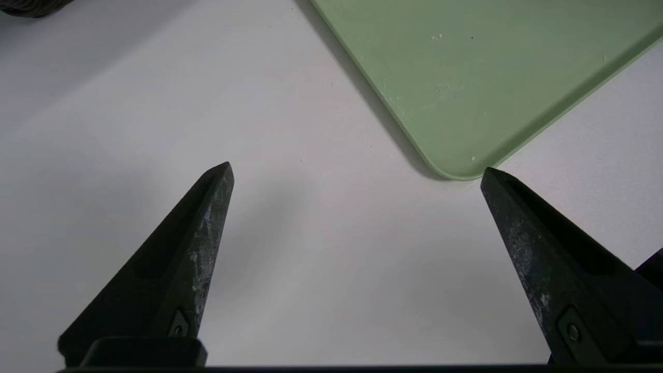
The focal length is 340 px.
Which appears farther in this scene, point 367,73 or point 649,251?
point 649,251

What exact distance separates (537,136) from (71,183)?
0.347 m

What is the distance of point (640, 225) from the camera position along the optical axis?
0.871 ft

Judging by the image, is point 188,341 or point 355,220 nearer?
point 188,341

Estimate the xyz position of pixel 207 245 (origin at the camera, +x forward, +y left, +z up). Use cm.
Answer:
(9.7, 3.6, -1.6)

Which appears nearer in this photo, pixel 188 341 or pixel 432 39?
pixel 188 341

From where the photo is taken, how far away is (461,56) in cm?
25.1

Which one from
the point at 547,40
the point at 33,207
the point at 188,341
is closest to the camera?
the point at 188,341

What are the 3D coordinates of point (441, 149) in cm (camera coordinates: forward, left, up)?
(25.0, -8.3, 2.9)

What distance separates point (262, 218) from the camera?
243mm

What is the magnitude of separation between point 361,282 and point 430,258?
0.055 m

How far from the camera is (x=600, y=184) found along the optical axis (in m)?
0.263

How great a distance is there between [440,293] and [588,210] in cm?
13.7

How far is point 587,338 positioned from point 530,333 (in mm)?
227

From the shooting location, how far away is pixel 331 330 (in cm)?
24.7

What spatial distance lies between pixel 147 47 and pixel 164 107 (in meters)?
0.045

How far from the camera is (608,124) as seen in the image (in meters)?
0.263

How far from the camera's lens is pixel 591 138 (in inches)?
10.32

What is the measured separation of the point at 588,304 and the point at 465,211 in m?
0.190

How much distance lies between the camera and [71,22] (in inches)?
9.14

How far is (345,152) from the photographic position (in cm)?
24.8

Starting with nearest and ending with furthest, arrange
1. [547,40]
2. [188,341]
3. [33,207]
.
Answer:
[188,341], [33,207], [547,40]

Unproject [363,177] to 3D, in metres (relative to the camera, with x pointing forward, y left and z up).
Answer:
(0.249, -0.024, 0.008)
